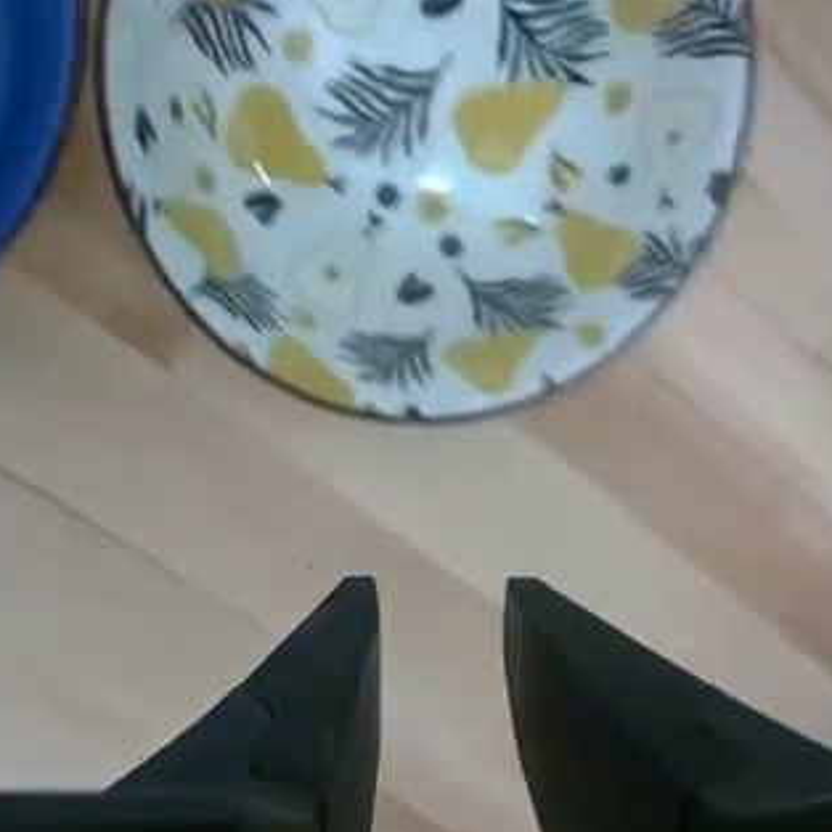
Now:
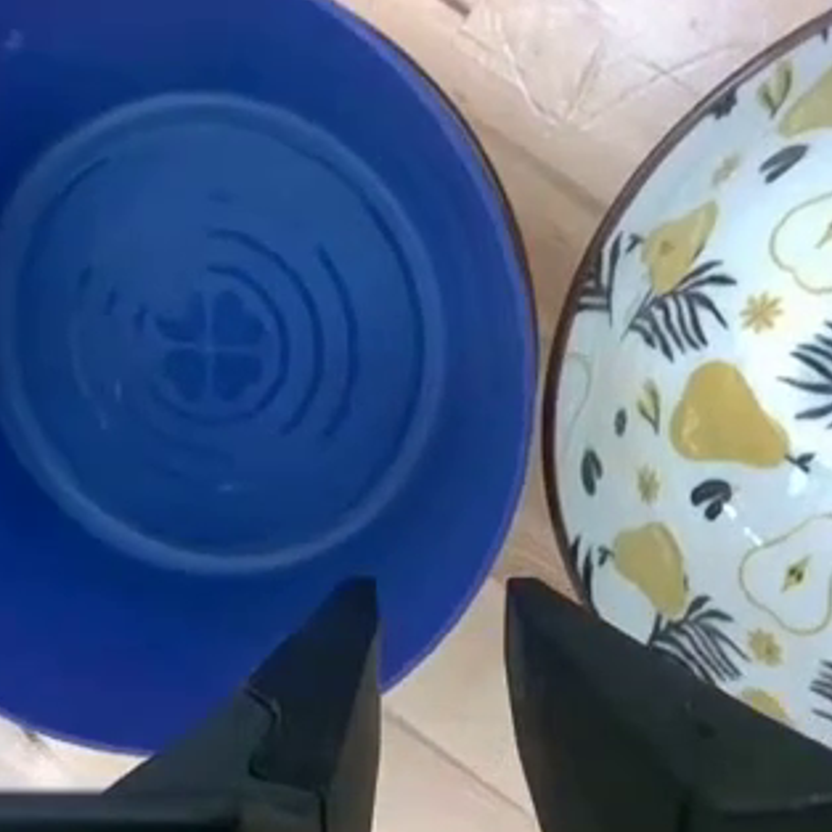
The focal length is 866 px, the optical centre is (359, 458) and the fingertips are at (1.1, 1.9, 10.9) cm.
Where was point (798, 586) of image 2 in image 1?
[334, 282]
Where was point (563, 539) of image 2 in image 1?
[117, 179]
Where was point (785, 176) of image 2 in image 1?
out of view
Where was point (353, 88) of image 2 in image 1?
out of view
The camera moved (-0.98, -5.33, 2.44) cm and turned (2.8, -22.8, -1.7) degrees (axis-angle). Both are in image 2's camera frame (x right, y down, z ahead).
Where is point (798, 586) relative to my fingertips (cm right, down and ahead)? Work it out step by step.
Same point in image 1: (334, 282)
Lens distortion: small
Corrected for the turn = (334, 282) rotated by (-2.8, 22.8, 1.7) degrees = (698, 320)
Shift in y = 320 - 586 = -266 px
Pixels from centre = 320 - 458 = -138 px
Depth = (focal length * move down - pixels from centre * move ahead) / shift = (866 * (-5.33) - (-138) * 2.44) / (-266) = (-4615.78 - (-336.72)) / (-266) = -4279.06 / (-266) = 16.1 cm
Right of the camera = (x - centre x) * depth / focal length = (798 - 359) * 16.1 / 866 = 8.2 cm
Down from the camera = (y - centre y) * depth / focal length = (586 - 458) * 16.1 / 866 = 2.4 cm
From the fingertips = (right, down, depth) - fingertips = (8.2, 2.4, 16.1) - (1.1, 1.9, 10.9) = (7.1, 0.5, 5.2) cm
Between the fingers? no
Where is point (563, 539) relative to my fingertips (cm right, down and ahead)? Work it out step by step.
Same point in image 1: (117, 179)
Lens distortion: small
Corrected for the turn = (117, 179) rotated by (-2.8, 22.8, 1.7) degrees = (477, 231)
Shift in y = 231 - 539 = -308 px
Pixels from centre = 231 - 458 = -227 px
Depth = (focal length * move down - pixels from centre * move ahead) / shift = (866 * (-5.33) - (-227) * 2.44) / (-308) = (-4615.78 - (-553.88)) / (-308) = -4061.9 / (-308) = 13.2 cm
Right of the camera = (x - centre x) * depth / focal length = (563 - 359) * 13.2 / 866 = 3.1 cm
Down from the camera = (y - centre y) * depth / focal length = (539 - 458) * 13.2 / 866 = 1.2 cm
From the fingertips = (right, down, depth) - fingertips = (3.1, 1.2, 13.2) - (1.1, 1.9, 10.9) = (2.0, -0.7, 2.3) cm
Between the fingers? no
